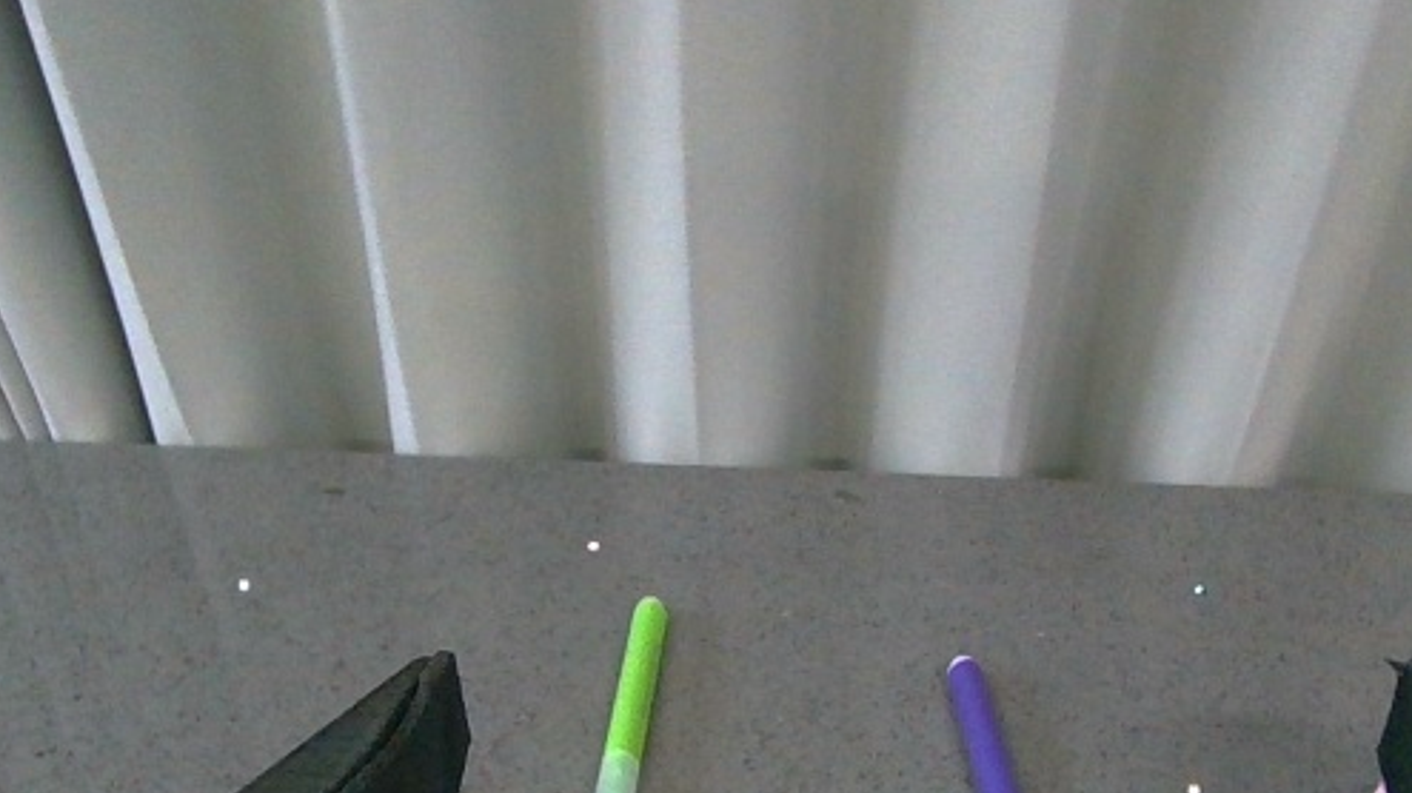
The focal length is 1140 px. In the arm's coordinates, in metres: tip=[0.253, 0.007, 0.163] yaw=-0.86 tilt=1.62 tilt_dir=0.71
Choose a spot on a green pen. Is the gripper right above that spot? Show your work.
Green pen: at (631, 720)
Going straight down, the gripper lands: below the picture
Offset right in the picture ~ -0.073 m
Offset up in the picture ~ 0.289 m
Picture right, in the arm's axes = (cos(yaw), sin(yaw)) = (cos(-0.86), sin(-0.86)) = (0.652, -0.758)
Picture up, in the arm's axes = (-sin(yaw), cos(yaw)) = (0.758, 0.652)
Move = offset right * picture right + offset up * picture up = -0.073 * (0.652, -0.758) + 0.289 * (0.758, 0.652) = (0.171, 0.244) m
New position = tip + move = (0.253, 0.007) + (0.171, 0.244) = (0.424, 0.251) m
Length of the move = sqrt(0.171**2 + 0.244**2) = 0.298 m
Lined up (within 0.02 m)? 0.298 >= 0.02, so no
